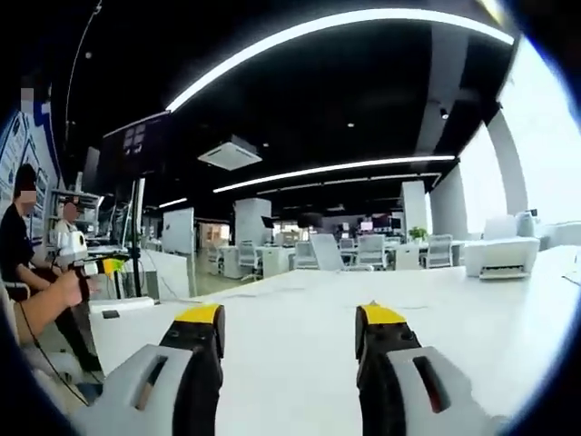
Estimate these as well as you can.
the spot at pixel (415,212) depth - 4587 millimetres
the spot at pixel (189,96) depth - 1672 millimetres
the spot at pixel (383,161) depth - 3567 millimetres
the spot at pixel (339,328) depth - 380 millimetres
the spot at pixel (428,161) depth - 3594 millimetres
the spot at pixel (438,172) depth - 4039 millimetres
